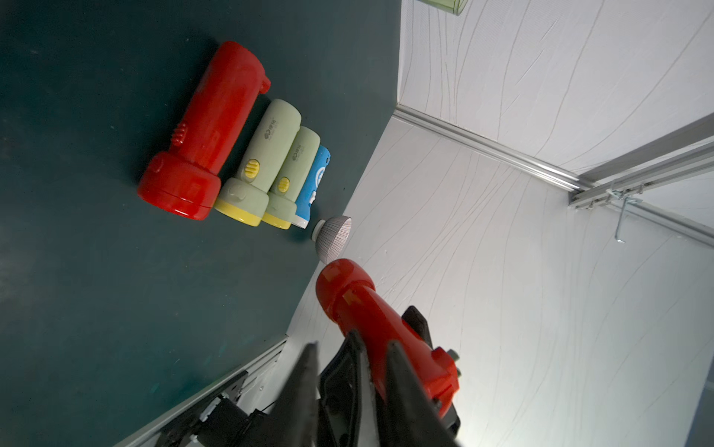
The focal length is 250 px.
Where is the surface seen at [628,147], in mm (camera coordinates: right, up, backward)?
(581, 134, -525)

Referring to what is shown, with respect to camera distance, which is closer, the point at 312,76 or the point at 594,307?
the point at 312,76

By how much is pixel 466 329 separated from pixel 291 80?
68.9 cm

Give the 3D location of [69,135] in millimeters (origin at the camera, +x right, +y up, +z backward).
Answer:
(-153, 40, -134)

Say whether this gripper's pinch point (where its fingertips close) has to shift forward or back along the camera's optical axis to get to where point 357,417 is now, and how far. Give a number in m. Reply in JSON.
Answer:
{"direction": "back", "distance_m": 0.029}

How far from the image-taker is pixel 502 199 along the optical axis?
0.724m

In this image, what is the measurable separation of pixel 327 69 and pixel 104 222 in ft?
0.929

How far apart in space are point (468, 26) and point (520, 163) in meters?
0.409

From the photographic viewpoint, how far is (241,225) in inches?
12.10

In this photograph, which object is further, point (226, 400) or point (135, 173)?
point (226, 400)

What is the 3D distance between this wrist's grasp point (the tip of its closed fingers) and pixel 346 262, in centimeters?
12.3

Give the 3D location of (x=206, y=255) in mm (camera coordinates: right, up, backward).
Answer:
(-160, -40, -273)

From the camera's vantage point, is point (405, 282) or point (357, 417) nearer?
point (357, 417)

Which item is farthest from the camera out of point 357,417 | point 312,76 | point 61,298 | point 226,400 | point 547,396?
point 547,396

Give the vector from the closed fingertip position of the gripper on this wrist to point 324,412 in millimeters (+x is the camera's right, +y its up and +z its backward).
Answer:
(-20, -76, -77)

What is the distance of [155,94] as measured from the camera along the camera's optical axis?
0.163m

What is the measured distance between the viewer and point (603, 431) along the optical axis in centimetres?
59.3

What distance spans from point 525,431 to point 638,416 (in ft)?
0.850

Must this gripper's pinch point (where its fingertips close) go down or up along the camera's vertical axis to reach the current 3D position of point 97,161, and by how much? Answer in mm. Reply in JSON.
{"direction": "up", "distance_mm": 81}

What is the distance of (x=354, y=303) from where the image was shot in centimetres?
18.2

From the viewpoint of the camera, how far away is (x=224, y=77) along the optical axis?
0.576ft

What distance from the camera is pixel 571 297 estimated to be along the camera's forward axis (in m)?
0.654

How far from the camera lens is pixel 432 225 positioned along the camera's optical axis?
0.734 m

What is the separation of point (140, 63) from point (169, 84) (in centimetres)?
2.0

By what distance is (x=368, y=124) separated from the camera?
590 millimetres

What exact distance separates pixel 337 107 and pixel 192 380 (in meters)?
0.439

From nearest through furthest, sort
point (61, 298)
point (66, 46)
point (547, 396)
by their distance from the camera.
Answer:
1. point (66, 46)
2. point (61, 298)
3. point (547, 396)
